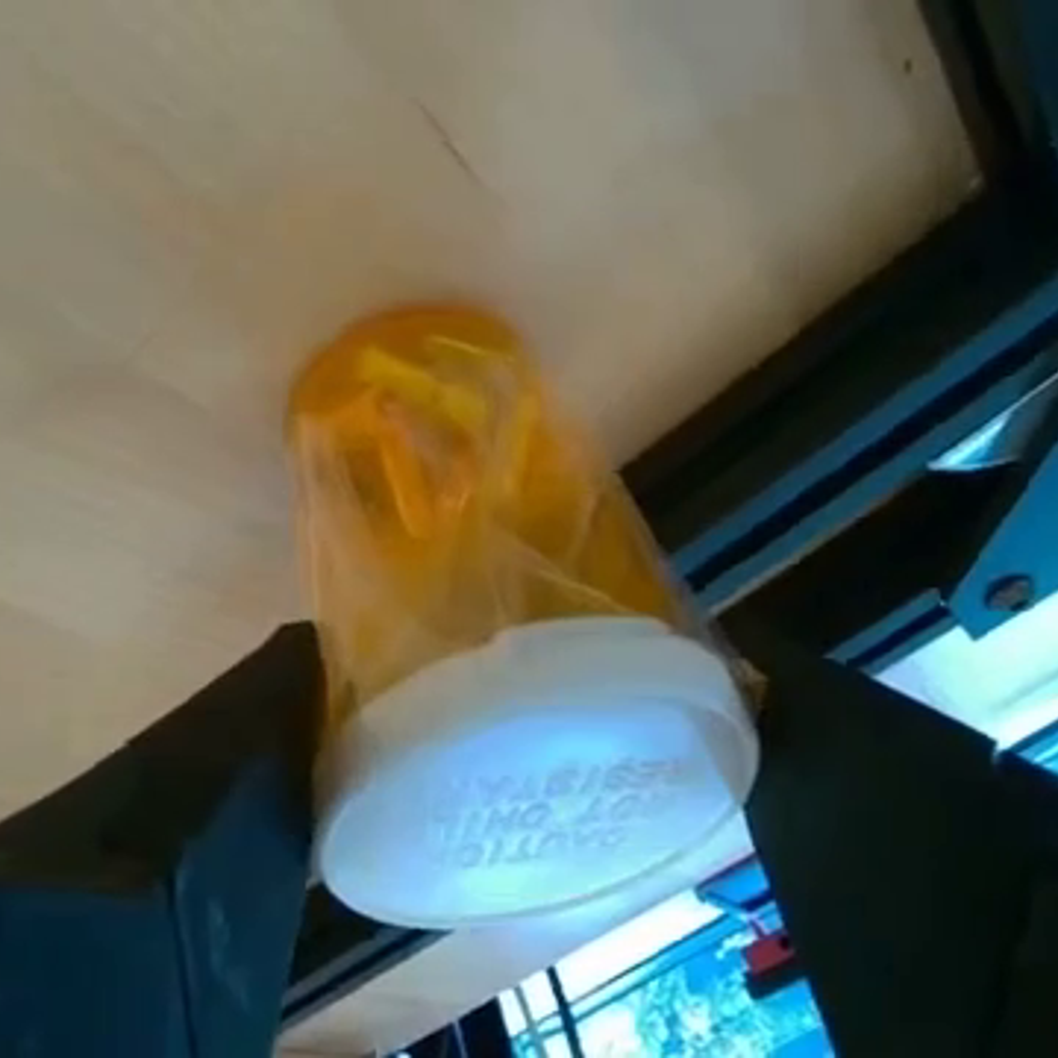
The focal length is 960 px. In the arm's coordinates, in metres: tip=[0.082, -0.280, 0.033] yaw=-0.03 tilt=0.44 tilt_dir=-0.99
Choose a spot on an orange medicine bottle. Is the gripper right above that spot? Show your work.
Orange medicine bottle: at (442, 471)
Where the gripper would land: (515, 684)
Error right in the picture ≈ -0.005 m
Error up in the picture ≈ 0.021 m
Picture right, in the arm's axes = (cos(yaw), sin(yaw)) = (cos(-0.03), sin(-0.03)) = (1.000, -0.030)
Picture up, in the arm's axes = (-sin(yaw), cos(yaw)) = (0.030, 1.000)
Move = error right × picture right + error up × picture up = -0.005 × (1.000, -0.030) + 0.021 × (0.030, 1.000) = (-0.004, 0.021) m
New position = tip + move = (0.082, -0.280) + (-0.004, 0.021) = (0.078, -0.259) m
Length of the move = √((-0.004)² + 0.021²) = 0.021 m
Lined up (within 0.02 m)? 0.021 ≥ 0.02, so no
